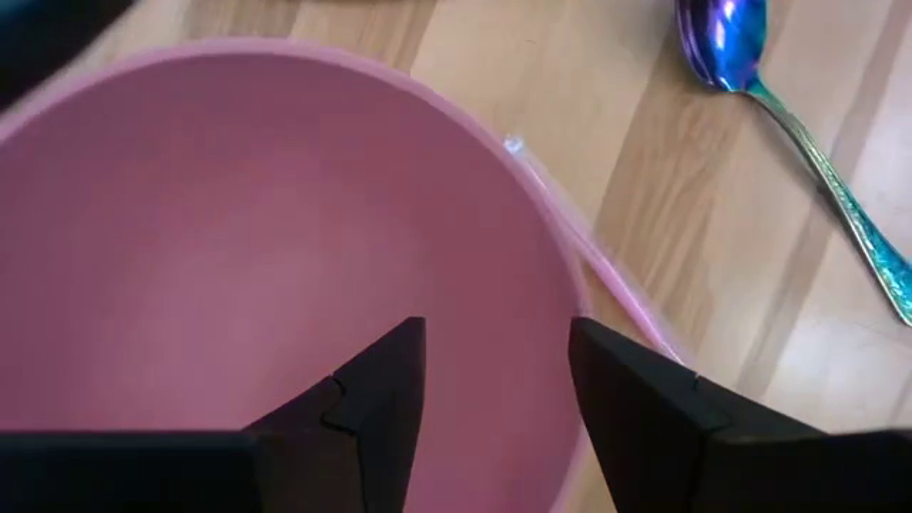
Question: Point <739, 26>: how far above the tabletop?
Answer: 1.8 cm

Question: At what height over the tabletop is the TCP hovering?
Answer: 6.4 cm

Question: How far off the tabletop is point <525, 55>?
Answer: 0.0 cm

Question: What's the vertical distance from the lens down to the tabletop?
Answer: 16.9 cm

